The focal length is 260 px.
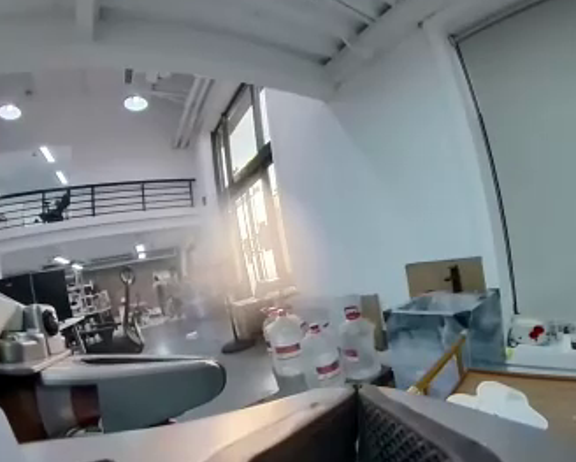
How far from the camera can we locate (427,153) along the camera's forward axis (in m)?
1.621

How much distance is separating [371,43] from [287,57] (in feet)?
2.386

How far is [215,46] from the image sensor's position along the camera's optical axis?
6.171 ft

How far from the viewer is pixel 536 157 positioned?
1124 millimetres

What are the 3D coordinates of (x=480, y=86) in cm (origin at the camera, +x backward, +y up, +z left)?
(-140.2, 104.6, -124.7)

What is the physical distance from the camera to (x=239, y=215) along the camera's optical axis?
559.0 centimetres

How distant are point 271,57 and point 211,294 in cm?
491.0

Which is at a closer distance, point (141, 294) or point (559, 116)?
point (559, 116)

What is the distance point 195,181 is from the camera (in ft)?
23.221

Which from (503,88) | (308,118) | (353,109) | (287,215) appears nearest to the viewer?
(503,88)

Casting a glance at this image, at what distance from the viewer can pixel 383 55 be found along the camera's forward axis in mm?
1878

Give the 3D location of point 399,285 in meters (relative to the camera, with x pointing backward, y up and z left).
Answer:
(-1.895, -0.423, -0.857)

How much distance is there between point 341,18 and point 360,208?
158.1 centimetres

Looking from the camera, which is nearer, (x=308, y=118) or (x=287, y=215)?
(x=308, y=118)

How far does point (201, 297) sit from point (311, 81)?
486.2cm

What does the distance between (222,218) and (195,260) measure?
116.6 centimetres

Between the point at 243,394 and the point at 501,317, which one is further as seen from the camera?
the point at 243,394

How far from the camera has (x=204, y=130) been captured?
6831 millimetres

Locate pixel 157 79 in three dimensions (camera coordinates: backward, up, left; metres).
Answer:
(-5.519, 3.301, 2.995)

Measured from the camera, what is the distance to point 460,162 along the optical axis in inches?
55.62

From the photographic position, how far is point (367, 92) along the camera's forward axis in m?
2.056

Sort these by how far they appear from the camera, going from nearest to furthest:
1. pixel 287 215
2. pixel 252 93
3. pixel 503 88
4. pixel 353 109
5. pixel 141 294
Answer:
pixel 503 88 < pixel 353 109 < pixel 287 215 < pixel 252 93 < pixel 141 294

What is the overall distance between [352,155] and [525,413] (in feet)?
7.202
